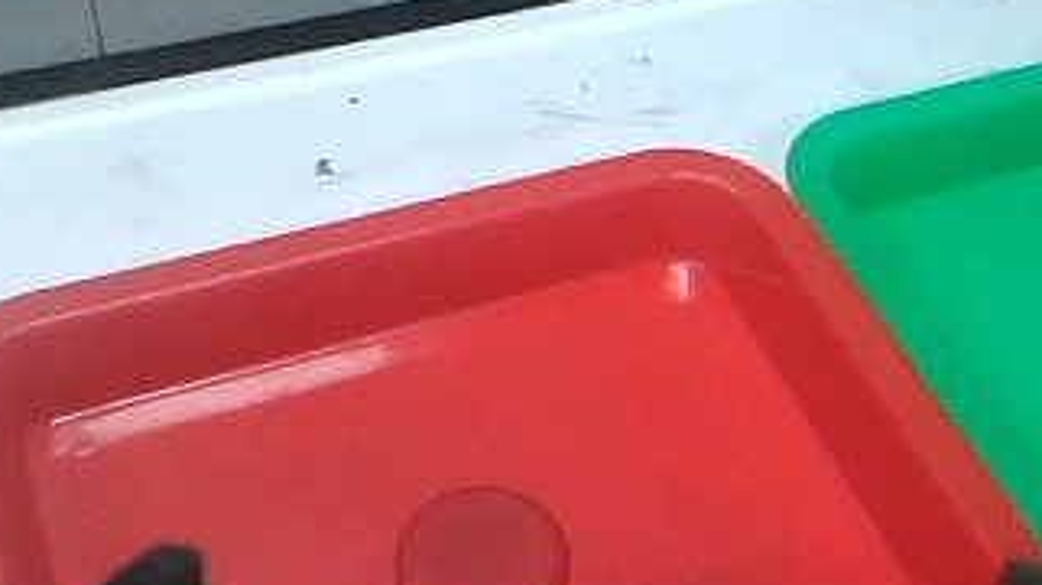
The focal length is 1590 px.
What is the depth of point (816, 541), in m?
0.451
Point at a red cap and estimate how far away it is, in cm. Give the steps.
Pixel: (478, 554)
Opposite edges: (397, 568), (566, 568)
Size in the image = 566 − 397 = 169 px
Physical size ≈ 3.7 cm
Depth = focal length × physical size / size in the image = 1590 × 3.7 / 169 = 34.8 cm
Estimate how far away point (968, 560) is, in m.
0.422
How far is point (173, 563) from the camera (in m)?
0.102
